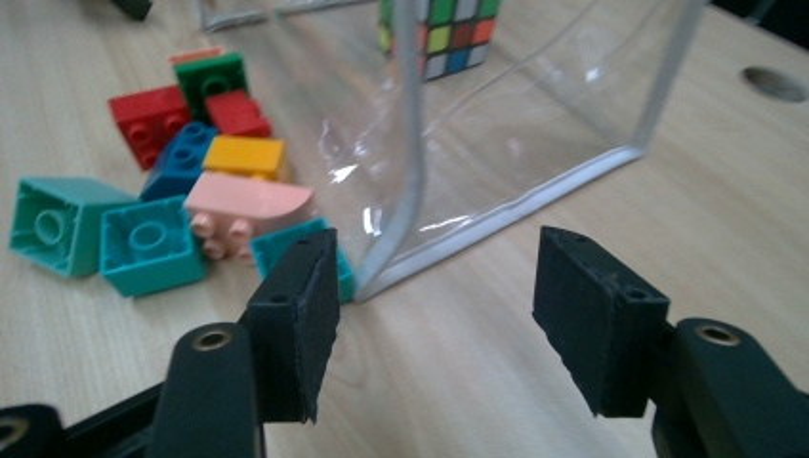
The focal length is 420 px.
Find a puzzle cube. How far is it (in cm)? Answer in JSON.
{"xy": [456, 21], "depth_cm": 25.7}
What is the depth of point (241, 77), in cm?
20.8
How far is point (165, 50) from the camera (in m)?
0.278
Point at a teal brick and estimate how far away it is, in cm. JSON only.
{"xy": [268, 245], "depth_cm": 16.4}
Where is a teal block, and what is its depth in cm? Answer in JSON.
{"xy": [63, 205], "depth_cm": 17.6}
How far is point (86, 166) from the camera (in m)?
0.211
